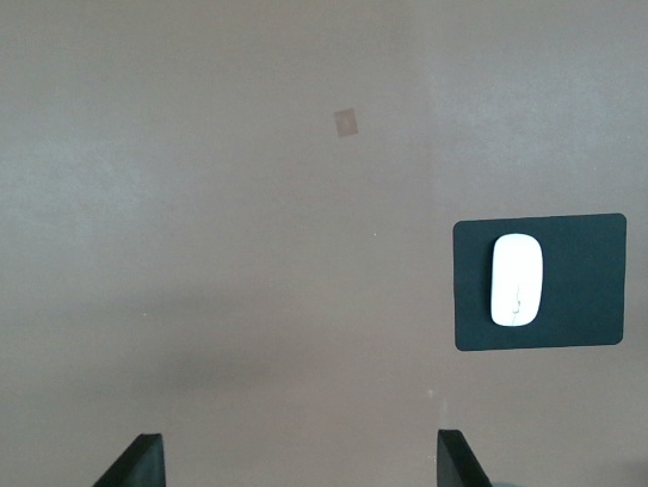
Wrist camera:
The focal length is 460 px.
- pixel (190, 277) distance from lens (centimetres): 58
- viewer distance to pixel (248, 10) (centimetres): 55
- pixel (198, 284) depth value (centimetres): 58
- estimated 3D distance, pixel (190, 277) to pixel (248, 10) (centimetres): 32
